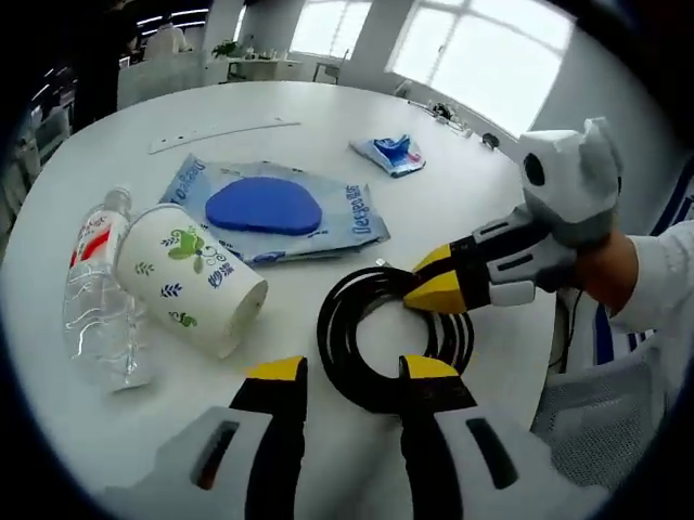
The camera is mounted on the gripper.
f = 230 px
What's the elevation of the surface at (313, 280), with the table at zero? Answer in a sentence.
Its height is 0.0 cm.
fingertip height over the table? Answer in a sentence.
I'd estimate 2.4 cm.
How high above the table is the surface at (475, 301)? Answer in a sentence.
Its height is 5.3 cm.
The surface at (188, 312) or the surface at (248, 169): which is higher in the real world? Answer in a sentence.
The surface at (188, 312) is higher.
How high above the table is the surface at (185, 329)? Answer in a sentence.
It's 4.1 cm up.
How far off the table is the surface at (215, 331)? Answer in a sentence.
Its height is 4.5 cm.
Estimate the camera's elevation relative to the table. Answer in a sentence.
The camera is at 14.6 cm.
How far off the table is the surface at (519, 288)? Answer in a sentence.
It's 8.1 cm up.
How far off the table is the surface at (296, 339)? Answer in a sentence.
Its height is 0.0 cm.
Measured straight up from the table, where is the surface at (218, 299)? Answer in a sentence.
It's 5.3 cm up.
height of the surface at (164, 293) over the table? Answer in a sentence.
It's 5.2 cm up.
